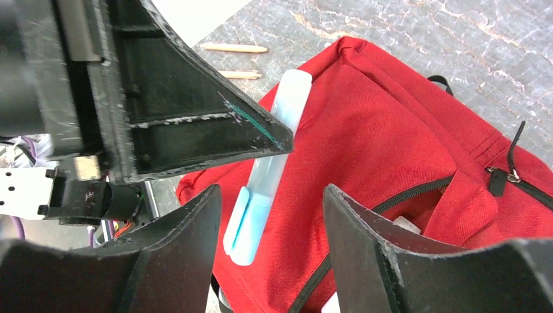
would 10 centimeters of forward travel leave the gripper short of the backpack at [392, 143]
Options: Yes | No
No
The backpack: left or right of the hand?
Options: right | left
right
